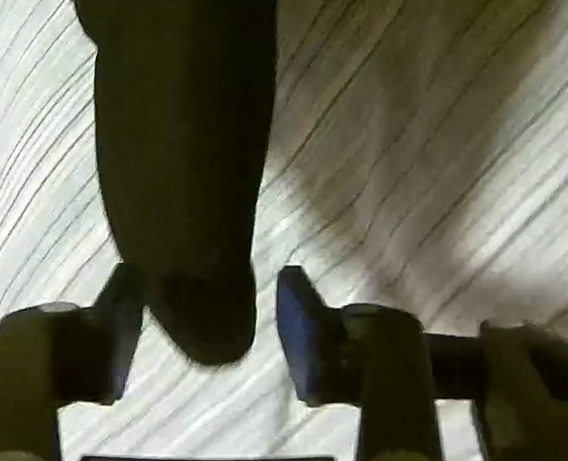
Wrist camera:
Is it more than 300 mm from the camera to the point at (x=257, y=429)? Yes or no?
No
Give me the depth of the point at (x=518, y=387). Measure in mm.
Estimated at 81 mm.
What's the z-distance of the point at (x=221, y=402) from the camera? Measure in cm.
That's 22.5 cm.
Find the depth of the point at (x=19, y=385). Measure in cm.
It's about 8.1 cm away.
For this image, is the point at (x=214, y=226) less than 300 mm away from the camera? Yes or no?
Yes
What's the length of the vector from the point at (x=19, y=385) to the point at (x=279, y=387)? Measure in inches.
About 5.3 in.
